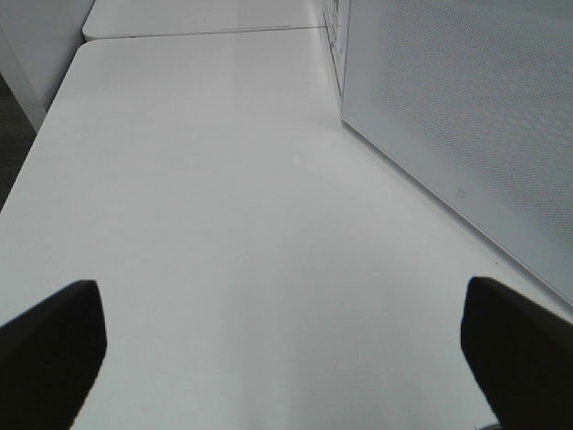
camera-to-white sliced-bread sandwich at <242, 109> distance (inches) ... not in view
white tabletop (x, y) ... <203, 204>
the surface at <294, 115> depth estimate (inches) ... 21.5
